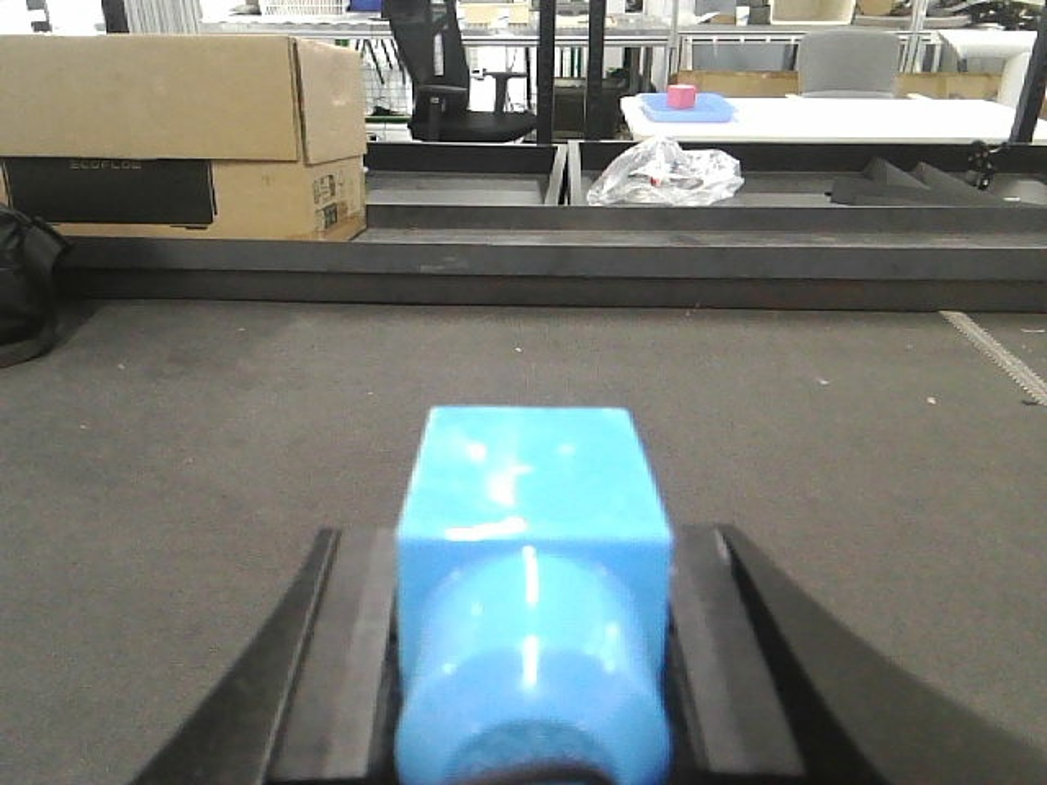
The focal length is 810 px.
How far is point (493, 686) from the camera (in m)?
0.08
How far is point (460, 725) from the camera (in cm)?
7.4
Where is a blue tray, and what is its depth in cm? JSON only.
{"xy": [710, 107], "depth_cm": 206.4}
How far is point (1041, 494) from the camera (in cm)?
61.6
